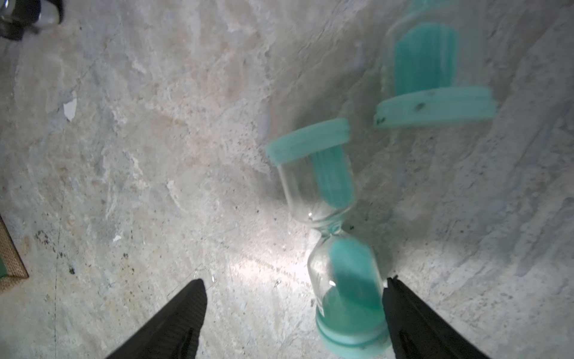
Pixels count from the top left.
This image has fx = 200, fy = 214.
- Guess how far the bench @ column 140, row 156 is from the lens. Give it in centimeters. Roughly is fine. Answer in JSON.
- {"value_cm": 17}
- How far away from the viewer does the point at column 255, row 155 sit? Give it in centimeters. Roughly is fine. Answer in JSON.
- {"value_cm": 14}
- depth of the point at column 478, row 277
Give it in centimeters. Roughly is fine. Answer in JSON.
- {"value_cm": 11}
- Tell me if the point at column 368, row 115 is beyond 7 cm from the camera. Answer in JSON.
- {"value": true}
